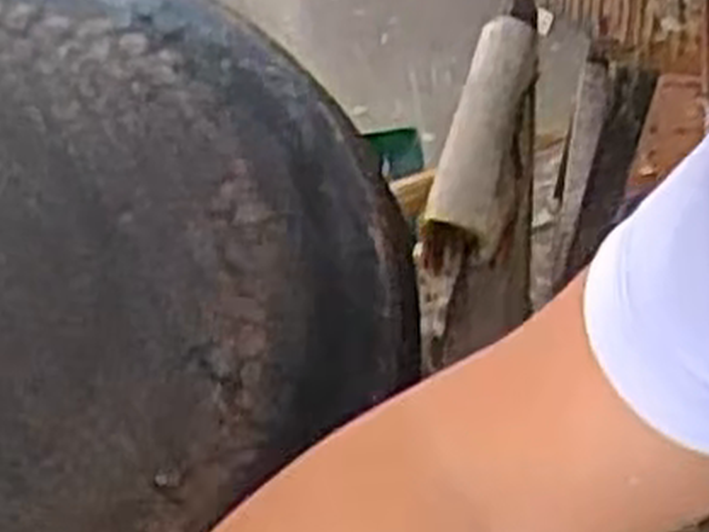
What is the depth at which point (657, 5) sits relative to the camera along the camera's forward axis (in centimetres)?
88.8

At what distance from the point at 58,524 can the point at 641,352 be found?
390mm

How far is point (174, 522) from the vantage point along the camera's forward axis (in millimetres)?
612

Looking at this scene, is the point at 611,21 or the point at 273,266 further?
the point at 611,21

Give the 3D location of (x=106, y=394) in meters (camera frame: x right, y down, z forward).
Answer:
(-0.127, 0.066, 0.654)

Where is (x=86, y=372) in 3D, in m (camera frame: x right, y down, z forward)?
(-0.139, 0.055, 0.659)

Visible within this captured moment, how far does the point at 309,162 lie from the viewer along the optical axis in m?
0.714

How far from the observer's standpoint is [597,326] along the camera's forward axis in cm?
31.2

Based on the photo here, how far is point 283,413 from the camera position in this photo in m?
0.673

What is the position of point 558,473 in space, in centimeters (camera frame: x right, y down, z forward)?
(5.8, 5.9, 35.5)

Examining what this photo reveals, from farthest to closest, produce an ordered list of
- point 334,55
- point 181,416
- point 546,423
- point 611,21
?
point 334,55 → point 611,21 → point 181,416 → point 546,423

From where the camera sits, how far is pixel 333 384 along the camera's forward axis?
67.8 cm

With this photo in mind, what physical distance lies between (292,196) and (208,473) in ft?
0.528

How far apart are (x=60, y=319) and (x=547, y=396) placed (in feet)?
1.267

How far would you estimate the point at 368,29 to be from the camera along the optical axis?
1.702 metres

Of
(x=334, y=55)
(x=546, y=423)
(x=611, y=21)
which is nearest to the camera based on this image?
(x=546, y=423)

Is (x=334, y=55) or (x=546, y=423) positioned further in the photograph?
(x=334, y=55)

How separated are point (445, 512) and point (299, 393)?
0.318 meters

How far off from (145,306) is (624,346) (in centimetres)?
41.6

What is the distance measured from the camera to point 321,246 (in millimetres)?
693

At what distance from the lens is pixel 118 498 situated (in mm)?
622

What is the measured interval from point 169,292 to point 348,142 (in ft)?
0.450
